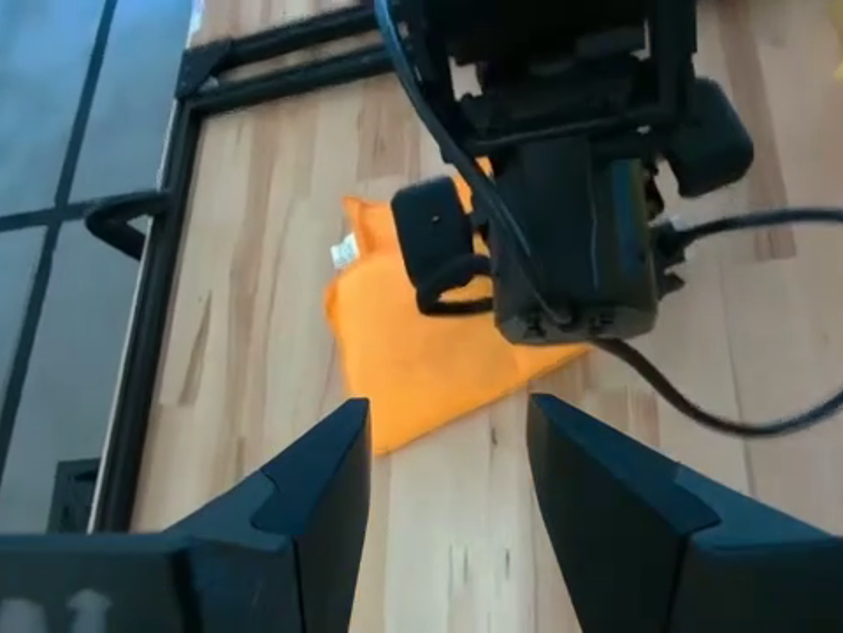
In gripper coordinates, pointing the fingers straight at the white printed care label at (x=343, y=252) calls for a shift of 0.052 m to the left and 0.049 m down.
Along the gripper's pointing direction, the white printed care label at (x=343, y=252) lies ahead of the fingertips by 0.358 m.
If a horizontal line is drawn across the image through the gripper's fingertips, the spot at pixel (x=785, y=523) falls below it.
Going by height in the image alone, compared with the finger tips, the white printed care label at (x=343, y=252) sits higher.
